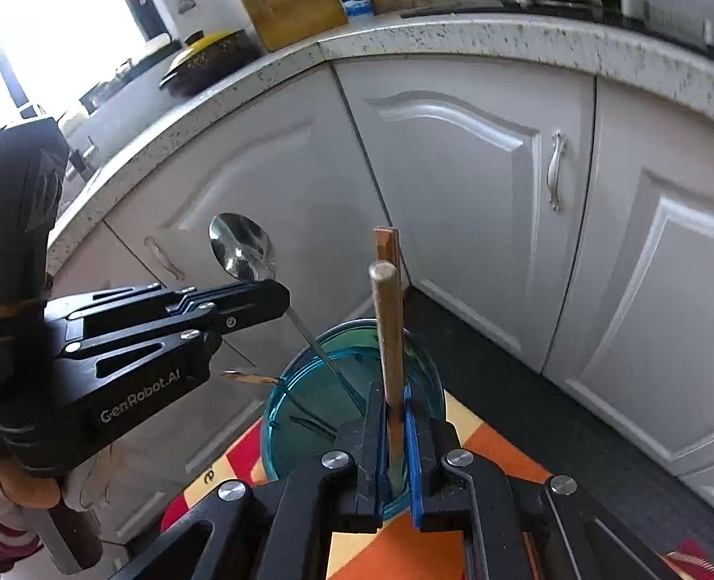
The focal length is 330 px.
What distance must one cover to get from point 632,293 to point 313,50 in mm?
602

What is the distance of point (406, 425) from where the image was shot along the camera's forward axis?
0.094 m

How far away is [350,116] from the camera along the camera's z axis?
58.5 centimetres

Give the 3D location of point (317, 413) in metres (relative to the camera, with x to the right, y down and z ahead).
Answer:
(-0.029, 0.086, 0.221)

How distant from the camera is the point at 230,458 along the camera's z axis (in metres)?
0.321

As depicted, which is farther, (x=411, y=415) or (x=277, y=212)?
(x=277, y=212)

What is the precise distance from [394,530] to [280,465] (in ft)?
0.411

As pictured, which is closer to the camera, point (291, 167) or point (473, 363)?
point (291, 167)

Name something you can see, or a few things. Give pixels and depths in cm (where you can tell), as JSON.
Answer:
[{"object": "light wooden chopstick", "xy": [390, 337]}, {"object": "translucent teal plastic cup", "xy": [347, 405], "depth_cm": 22.5}, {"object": "orange patterned mat", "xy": [406, 574], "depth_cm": 19.7}]

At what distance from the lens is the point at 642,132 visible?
0.193 m

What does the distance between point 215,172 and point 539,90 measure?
47.9 cm

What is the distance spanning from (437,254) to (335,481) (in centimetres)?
68.2

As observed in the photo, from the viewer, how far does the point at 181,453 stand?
2.363 ft

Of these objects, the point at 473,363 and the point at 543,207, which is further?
the point at 473,363

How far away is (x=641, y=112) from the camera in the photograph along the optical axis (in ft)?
0.590

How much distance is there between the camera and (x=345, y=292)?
0.833 meters

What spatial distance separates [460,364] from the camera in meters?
0.799

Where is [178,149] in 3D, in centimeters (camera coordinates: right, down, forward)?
(-28.0, -21.9, 42.9)
